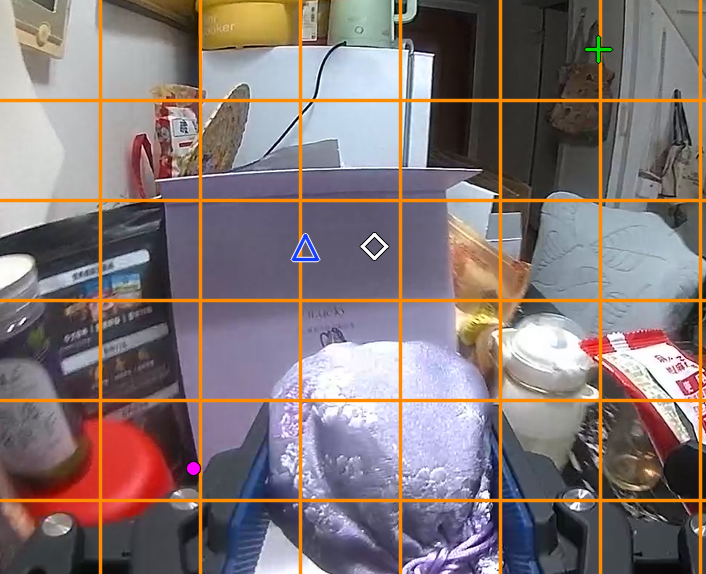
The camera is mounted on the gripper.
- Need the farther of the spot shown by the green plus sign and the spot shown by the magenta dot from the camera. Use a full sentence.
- As for the spot shown by the green plus sign and the spot shown by the magenta dot, the farther away is the spot shown by the green plus sign.
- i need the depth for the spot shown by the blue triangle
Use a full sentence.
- Looking through the camera, the spot shown by the blue triangle is about 33.1 cm away.
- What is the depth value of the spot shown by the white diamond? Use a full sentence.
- In this image, the depth of the spot shown by the white diamond is roughly 34.6 cm.
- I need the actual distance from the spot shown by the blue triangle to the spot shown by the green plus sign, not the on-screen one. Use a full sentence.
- A string stretched from the spot shown by the blue triangle to the spot shown by the green plus sign would measure 225.2 cm.
